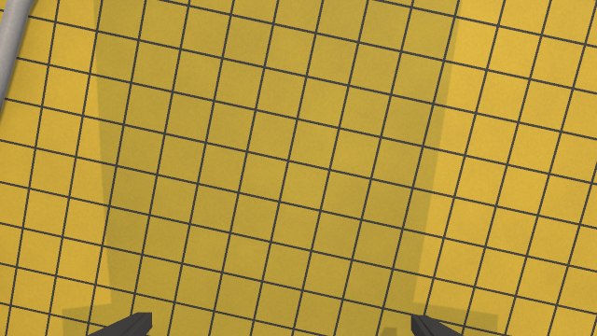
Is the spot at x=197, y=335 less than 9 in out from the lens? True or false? true
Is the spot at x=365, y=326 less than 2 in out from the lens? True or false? false
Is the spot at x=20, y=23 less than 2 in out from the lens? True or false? false
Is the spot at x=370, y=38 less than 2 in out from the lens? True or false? false
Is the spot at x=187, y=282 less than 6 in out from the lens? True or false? true
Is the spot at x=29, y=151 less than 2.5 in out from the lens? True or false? false
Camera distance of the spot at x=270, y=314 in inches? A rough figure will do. 4 in
